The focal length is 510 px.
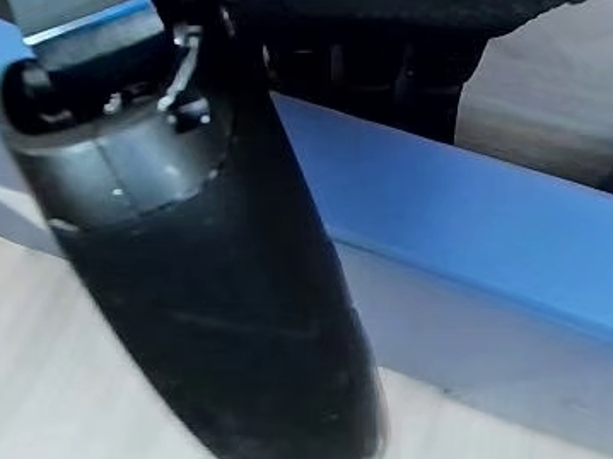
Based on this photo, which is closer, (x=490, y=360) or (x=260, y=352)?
(x=260, y=352)

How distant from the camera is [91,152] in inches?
2.02

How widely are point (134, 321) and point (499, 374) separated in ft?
0.505

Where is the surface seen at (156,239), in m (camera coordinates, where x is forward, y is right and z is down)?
(0.056, -0.016, 0.001)

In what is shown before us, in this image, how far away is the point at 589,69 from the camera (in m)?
0.142

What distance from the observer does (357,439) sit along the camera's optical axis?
3.23 inches

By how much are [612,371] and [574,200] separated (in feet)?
0.132

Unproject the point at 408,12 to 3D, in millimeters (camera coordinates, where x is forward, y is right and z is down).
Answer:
(62, 13, -27)

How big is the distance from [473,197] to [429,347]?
9.4 centimetres

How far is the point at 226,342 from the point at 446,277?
5.1 centimetres

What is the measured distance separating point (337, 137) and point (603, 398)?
19.3cm

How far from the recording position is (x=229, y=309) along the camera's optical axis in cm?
6.2

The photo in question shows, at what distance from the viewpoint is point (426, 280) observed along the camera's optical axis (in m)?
0.104

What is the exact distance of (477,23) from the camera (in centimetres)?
7.0

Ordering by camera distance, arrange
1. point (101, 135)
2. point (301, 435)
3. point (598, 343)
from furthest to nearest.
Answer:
point (598, 343)
point (301, 435)
point (101, 135)

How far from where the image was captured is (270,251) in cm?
6.1

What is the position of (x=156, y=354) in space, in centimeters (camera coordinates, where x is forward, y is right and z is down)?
(6.7, -1.9, 1.5)

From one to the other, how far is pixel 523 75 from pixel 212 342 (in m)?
0.131

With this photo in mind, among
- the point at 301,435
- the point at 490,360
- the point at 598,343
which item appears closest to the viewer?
the point at 301,435

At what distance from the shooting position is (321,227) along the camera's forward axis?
7.2cm

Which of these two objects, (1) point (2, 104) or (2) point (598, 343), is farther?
(2) point (598, 343)

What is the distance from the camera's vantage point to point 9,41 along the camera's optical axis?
0.119m

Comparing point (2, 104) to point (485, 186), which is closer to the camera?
point (2, 104)
